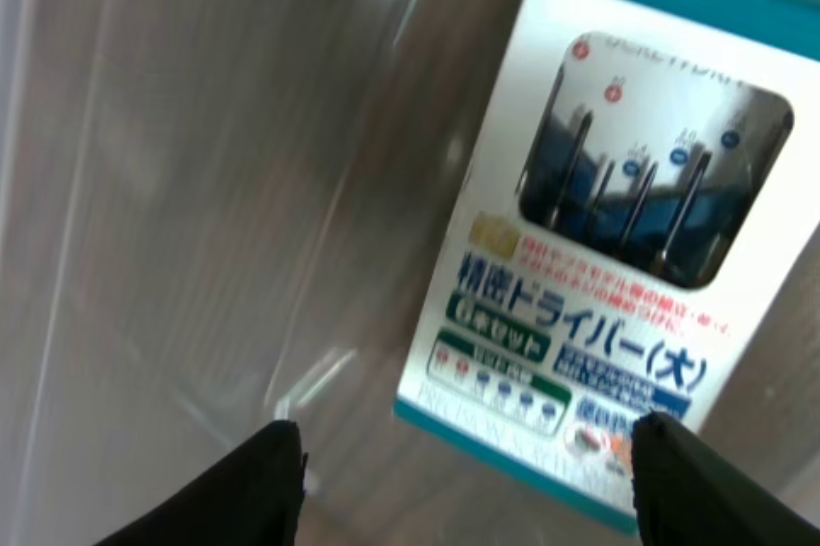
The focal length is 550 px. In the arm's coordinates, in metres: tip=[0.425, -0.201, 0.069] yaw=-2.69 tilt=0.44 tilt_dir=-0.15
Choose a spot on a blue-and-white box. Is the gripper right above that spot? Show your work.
Blue-and-white box: pixel (660, 230)
Spot straight below the gripper: (534, 355)
Error right in the image ≈ 0.026 m
Error up in the image ≈ 0.032 m
Image right, in the arm's axes = (cos(yaw), sin(yaw)) = (cos(-2.69), sin(-2.69)) = (-0.900, -0.436)
Image up, in the arm's axes = (-sin(yaw), cos(yaw)) = (0.436, -0.900)
Move = error right × image right + error up × image up = 0.026 × (-0.900, -0.436) + 0.032 × (0.436, -0.900) = (-0.009, -0.040) m
New position = tip + move = (0.425, -0.201) + (-0.009, -0.040) = (0.416, -0.241) m
Distance to move = √((-0.009)² + (-0.040)²) = 0.041 m
Lined up (within 0.02 m)? 0.041 ≥ 0.02, so no
